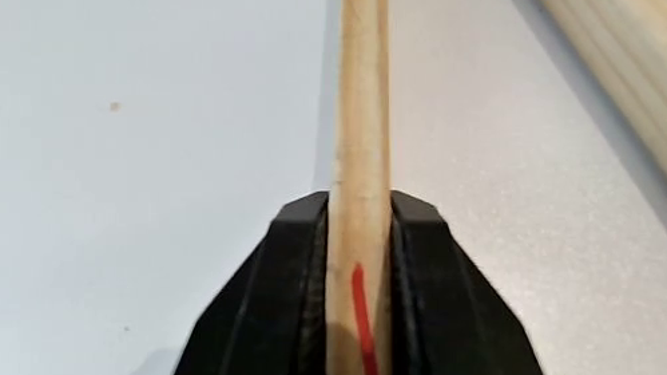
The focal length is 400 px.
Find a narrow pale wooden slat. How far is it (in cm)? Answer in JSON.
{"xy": [360, 208], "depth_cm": 8.0}
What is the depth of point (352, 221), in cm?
7.9
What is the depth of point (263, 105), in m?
0.136
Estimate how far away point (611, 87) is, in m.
0.129
